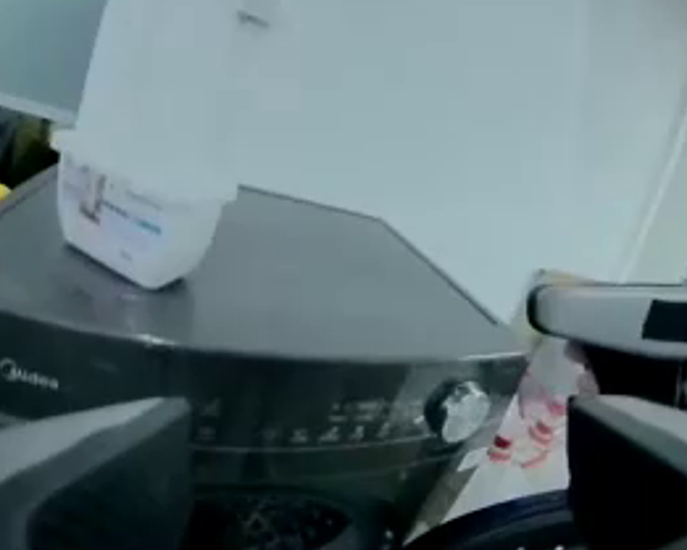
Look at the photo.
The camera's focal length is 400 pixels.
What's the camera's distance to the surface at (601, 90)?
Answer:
127.7 centimeters
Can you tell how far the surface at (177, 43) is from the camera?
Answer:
88.3 centimeters
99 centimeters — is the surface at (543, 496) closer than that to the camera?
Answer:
yep
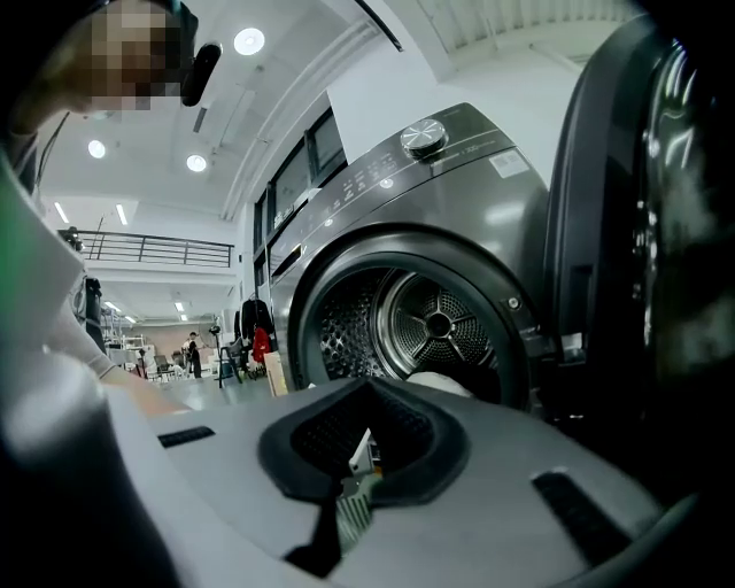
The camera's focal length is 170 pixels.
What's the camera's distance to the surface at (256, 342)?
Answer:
253.2 centimeters
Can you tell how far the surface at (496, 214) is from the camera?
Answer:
14.9 centimeters
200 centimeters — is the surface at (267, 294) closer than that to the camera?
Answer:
nope
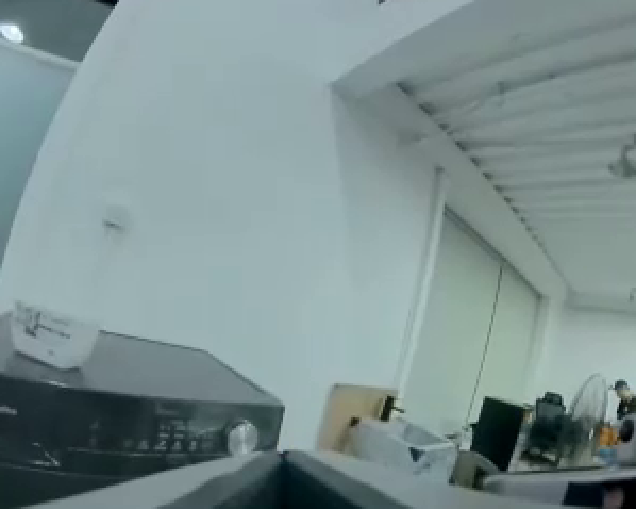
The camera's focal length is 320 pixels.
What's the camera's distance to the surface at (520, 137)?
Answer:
217.4 centimeters
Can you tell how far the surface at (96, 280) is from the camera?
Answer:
106.6 centimeters
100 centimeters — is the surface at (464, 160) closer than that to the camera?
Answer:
nope
